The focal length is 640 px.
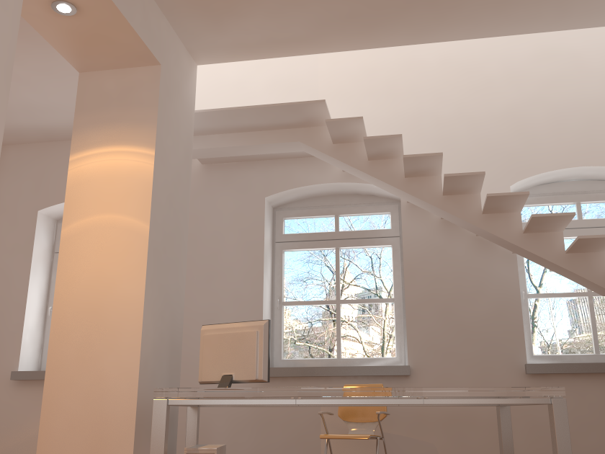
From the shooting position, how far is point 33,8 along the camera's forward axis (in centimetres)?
392

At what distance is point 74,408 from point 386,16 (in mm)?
3409

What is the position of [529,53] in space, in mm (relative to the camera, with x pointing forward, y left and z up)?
(6113, -2188, 1668)

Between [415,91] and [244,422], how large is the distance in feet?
11.5

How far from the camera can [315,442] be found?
18.0 feet

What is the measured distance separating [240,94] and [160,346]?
3162 mm

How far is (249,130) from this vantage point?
18.6 ft

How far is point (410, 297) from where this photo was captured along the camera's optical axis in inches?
224

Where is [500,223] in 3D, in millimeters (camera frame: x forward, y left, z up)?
(5049, -1575, 31)

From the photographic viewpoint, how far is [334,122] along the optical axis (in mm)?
5098

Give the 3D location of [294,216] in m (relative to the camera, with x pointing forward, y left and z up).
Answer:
(6.45, 0.08, 0.11)

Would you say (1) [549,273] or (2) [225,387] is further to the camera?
(1) [549,273]

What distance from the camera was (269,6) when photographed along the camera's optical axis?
14.9 ft

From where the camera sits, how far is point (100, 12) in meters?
3.96

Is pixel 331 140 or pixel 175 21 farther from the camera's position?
pixel 331 140

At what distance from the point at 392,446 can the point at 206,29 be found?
12.1 feet

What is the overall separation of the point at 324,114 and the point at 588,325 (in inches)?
166

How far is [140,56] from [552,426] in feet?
11.5

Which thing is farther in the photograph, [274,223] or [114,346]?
[274,223]

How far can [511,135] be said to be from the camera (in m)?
5.92

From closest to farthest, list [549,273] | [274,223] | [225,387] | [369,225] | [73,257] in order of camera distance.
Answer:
[225,387]
[73,257]
[274,223]
[549,273]
[369,225]

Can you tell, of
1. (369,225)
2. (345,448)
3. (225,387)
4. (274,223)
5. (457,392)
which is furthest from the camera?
(369,225)

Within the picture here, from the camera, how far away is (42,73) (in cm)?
547
